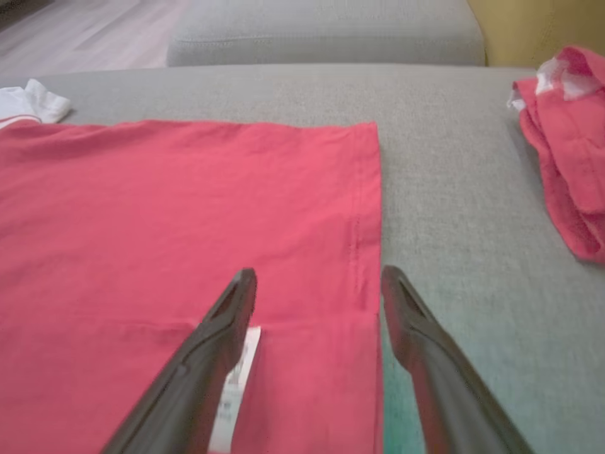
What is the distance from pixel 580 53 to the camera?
19.5 cm

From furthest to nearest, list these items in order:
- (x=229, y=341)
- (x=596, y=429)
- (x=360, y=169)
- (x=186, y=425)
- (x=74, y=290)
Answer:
(x=360, y=169), (x=74, y=290), (x=596, y=429), (x=229, y=341), (x=186, y=425)

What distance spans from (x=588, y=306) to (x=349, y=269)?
120 mm

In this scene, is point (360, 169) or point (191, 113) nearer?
point (360, 169)

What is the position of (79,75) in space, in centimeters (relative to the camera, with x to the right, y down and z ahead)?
(-25.7, -17.3, 37.0)

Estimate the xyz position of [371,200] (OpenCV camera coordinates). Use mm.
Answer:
(41, -15, 183)

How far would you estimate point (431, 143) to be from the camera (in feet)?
0.741

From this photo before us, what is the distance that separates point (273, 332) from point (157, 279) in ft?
0.237

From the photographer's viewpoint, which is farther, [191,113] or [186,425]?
[191,113]

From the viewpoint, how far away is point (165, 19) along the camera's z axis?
1712mm

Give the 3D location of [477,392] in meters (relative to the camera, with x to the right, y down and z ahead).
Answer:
(0.034, 0.032, 0.057)

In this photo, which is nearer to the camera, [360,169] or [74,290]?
[74,290]

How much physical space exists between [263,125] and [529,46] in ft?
1.474

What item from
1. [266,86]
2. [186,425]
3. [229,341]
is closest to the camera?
[186,425]

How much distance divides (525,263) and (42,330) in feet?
0.833

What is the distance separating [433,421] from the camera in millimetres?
59

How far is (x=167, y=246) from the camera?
0.179m

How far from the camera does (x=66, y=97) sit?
325mm

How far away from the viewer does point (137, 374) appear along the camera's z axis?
0.139 meters

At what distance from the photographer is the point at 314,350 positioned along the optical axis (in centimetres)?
13.2

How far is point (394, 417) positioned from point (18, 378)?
178mm

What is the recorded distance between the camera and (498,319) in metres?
0.142

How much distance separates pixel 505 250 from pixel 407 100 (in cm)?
16.2
